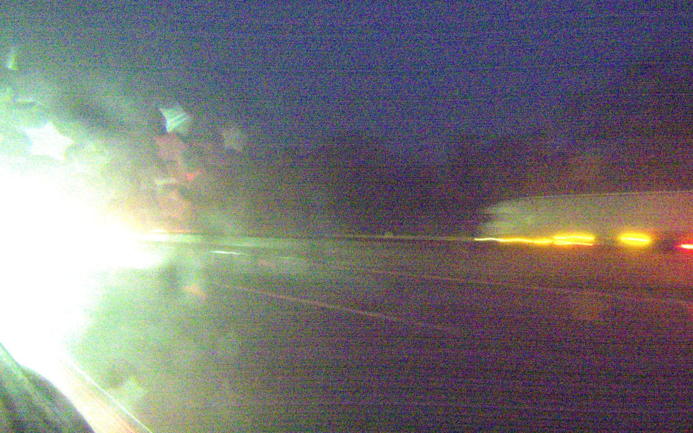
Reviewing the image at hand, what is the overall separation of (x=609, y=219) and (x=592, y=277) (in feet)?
67.8

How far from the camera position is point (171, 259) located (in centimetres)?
1449

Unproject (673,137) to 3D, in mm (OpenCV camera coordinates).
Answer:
(33344, -7874, 37572)

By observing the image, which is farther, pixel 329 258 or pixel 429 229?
pixel 429 229

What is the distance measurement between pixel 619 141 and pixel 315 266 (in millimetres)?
44206

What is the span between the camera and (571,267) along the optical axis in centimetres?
821

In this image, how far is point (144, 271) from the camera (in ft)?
36.2

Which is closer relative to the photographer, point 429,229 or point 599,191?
point 599,191

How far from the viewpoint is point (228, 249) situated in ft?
55.1

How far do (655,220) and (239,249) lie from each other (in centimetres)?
2501

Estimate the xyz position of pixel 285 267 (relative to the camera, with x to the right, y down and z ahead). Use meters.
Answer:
(-1.91, 1.56, 11.28)

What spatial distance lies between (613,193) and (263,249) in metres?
23.2

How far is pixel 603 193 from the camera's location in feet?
80.8

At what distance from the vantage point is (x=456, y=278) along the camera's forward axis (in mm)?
9289

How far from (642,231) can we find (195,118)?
2916 centimetres

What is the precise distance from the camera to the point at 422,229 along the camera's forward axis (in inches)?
1995

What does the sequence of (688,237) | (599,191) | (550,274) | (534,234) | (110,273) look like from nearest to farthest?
(550,274) < (110,273) < (688,237) < (599,191) < (534,234)

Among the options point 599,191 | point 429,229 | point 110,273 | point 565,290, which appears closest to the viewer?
point 565,290

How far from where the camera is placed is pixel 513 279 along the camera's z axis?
8.81 meters

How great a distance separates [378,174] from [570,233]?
38.5 metres

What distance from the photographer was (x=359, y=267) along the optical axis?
11.5 metres

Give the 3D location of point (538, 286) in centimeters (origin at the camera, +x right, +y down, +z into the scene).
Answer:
(416, 149, 792)

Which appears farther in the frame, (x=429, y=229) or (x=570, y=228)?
(x=429, y=229)
